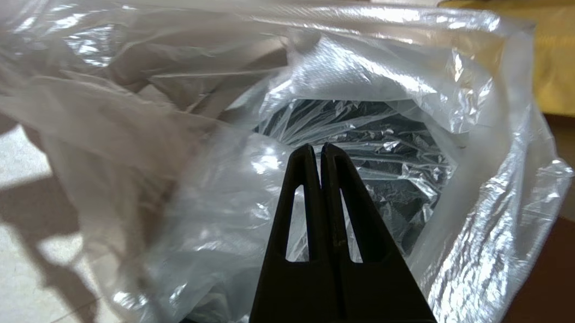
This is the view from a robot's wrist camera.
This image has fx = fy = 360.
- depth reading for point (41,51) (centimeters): 33.3
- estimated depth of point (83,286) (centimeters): 44.2
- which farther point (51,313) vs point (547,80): point (547,80)
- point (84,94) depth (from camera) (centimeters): 34.7
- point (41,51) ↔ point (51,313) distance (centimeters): 31.4
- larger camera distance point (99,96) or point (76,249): point (76,249)
